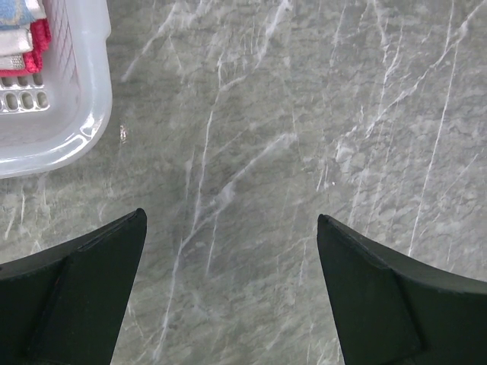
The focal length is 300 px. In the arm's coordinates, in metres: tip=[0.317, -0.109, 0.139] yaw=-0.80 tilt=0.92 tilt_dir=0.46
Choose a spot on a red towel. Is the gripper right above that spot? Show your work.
Red towel: pixel (39, 28)
Spot straight below the gripper: (183, 200)
Offset right in the picture ≈ -0.104 m
Offset up in the picture ≈ 0.121 m
Picture right, in the arm's axes = (cos(yaw), sin(yaw)) = (cos(-0.80), sin(-0.80)) = (0.697, -0.717)
Picture up, in the arm's axes = (-sin(yaw), cos(yaw)) = (0.717, 0.697)
Move = offset right × picture right + offset up × picture up = -0.104 × (0.697, -0.717) + 0.121 × (0.717, 0.697) = (0.014, 0.159) m
Goal = tip + move = (0.317, -0.109) + (0.014, 0.159) = (0.331, 0.050) m
Distance to move = √(0.014² + 0.159²) = 0.160 m
Lined up (within 0.02 m)? 0.160 ≥ 0.02, so no
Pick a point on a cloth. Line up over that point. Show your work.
Cloth: pixel (16, 41)
Spot straight below the gripper: (183, 200)
Offset right in the picture ≈ -0.113 m
Offset up in the picture ≈ 0.104 m
Picture right, in the arm's axes = (cos(yaw), sin(yaw)) = (cos(-0.80), sin(-0.80)) = (0.697, -0.717)
Picture up, in the arm's axes = (-sin(yaw), cos(yaw)) = (0.717, 0.697)
Move = offset right × picture right + offset up × picture up = -0.113 × (0.697, -0.717) + 0.104 × (0.717, 0.697) = (-0.004, 0.154) m
Goal = tip + move = (0.317, -0.109) + (-0.004, 0.154) = (0.313, 0.045) m
Distance to move = √((-0.004)² + 0.154²) = 0.154 m
Lined up to begin with (within 0.02 m)? 0.154 ≥ 0.02, so no
